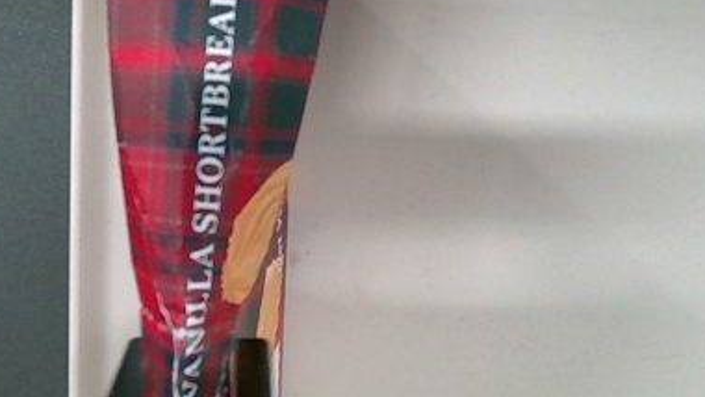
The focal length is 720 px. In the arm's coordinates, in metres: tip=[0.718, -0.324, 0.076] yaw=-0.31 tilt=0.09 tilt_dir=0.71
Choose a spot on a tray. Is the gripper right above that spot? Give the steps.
Tray: at (576, 169)
Going straight down, the gripper lands at: (193, 371)
Gap right in the picture ≈ 0.121 m
Gap up in the picture ≈ 0.037 m
Picture right, in the arm's axes = (cos(yaw), sin(yaw)) = (cos(-0.31), sin(-0.31)) = (0.952, -0.305)
Picture up, in the arm's axes = (-sin(yaw), cos(yaw)) = (0.305, 0.952)
Move = gap right · picture right + gap up · picture up = 0.121 · (0.952, -0.305) + 0.037 · (0.305, 0.952) = (0.126, -0.002) m
Target = tip + move = (0.718, -0.324) + (0.126, -0.002) = (0.844, -0.326) m
Length of the move = √(0.126² + (-0.002)²) = 0.126 m
Lined up (within 0.02 m)? 0.126 ≥ 0.02, so no
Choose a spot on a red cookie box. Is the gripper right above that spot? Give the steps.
Red cookie box: at (214, 151)
Going straight down, the gripper lands at: (193, 371)
Gap right in the picture ≈ 0.006 m
Gap up in the picture ≈ 0.054 m
Picture right, in the arm's axes = (cos(yaw), sin(yaw)) = (cos(-0.31), sin(-0.31)) = (0.952, -0.305)
Picture up, in the arm's axes = (-sin(yaw), cos(yaw)) = (0.305, 0.952)
Move = gap right · picture right + gap up · picture up = 0.006 · (0.952, -0.305) + 0.054 · (0.305, 0.952) = (0.022, 0.050) m
Target = tip + move = (0.718, -0.324) + (0.022, 0.050) = (0.740, -0.274) m
Length of the move = √(0.022² + 0.050²) = 0.055 m
Lined up (within 0.02 m)? 0.055 ≥ 0.02, so no
